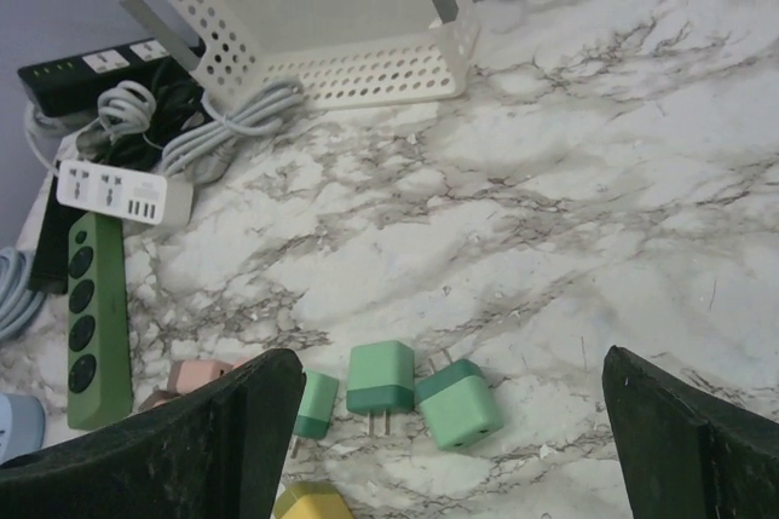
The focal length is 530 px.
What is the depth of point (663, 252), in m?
0.33
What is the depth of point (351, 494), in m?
0.36
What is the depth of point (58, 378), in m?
0.54
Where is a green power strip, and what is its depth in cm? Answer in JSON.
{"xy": [99, 405], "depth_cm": 45.5}
